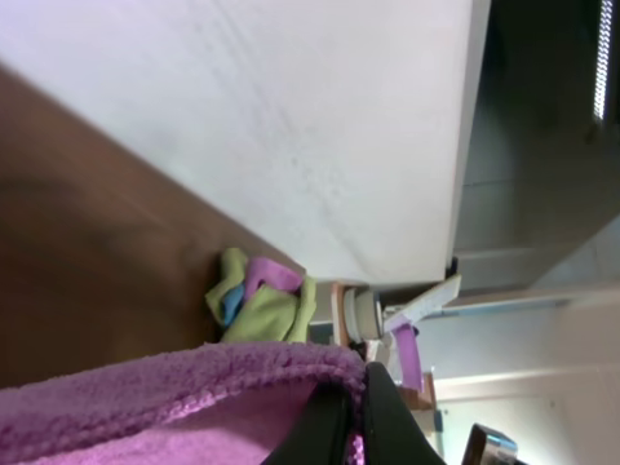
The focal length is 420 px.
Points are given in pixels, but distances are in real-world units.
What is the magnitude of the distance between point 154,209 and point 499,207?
0.785 meters

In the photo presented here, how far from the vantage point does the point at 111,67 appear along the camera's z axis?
0.378 metres

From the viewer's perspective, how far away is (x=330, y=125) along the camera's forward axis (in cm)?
51.1

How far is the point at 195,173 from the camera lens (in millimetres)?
562

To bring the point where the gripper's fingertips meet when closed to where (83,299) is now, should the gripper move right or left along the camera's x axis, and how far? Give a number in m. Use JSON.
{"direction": "left", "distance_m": 0.198}

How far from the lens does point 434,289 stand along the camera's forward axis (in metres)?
1.540

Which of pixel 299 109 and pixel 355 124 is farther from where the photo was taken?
pixel 355 124

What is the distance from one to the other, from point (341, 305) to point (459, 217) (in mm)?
566

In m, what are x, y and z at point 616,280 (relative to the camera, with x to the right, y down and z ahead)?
(1.743, 0.276, 2.205)

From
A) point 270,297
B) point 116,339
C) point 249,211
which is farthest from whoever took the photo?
point 249,211

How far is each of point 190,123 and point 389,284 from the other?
121.1 centimetres

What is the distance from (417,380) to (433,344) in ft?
3.833

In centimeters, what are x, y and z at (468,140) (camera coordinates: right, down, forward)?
(22.9, -13.3, 58.5)

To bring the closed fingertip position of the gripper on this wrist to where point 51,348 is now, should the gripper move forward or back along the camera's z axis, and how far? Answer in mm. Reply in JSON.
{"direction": "forward", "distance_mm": 241}

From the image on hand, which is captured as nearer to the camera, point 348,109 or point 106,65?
point 106,65

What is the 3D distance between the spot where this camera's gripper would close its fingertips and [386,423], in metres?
0.032

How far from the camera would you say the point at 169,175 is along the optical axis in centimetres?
53.3

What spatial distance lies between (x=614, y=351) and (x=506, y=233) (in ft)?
7.340

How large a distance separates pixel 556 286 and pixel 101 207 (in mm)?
2388

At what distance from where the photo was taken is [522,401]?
2744 millimetres

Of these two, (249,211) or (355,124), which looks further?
(249,211)

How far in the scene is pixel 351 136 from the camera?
540 mm

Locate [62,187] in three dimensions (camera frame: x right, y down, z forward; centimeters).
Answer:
(-20.4, -3.7, 36.8)

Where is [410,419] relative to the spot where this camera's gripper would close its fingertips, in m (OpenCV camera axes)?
(0.007, -0.004, -0.030)

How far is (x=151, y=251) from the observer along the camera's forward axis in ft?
1.549

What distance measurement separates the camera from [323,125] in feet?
1.672

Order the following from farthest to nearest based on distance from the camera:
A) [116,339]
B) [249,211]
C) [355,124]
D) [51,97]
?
[249,211]
[355,124]
[116,339]
[51,97]
